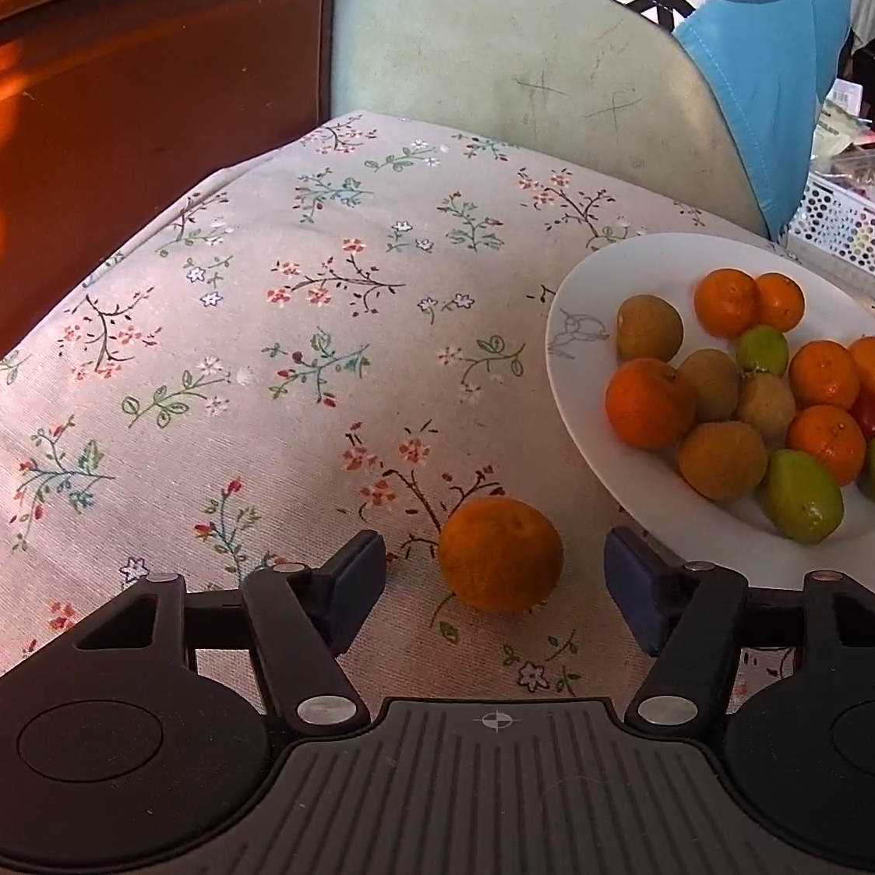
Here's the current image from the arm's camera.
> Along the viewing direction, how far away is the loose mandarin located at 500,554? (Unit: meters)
0.147 meters
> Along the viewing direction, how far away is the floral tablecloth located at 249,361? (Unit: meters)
0.212 meters
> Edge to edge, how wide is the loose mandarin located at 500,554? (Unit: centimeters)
3.4 centimeters
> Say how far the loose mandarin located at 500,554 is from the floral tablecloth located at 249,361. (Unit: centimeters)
12.9 centimeters
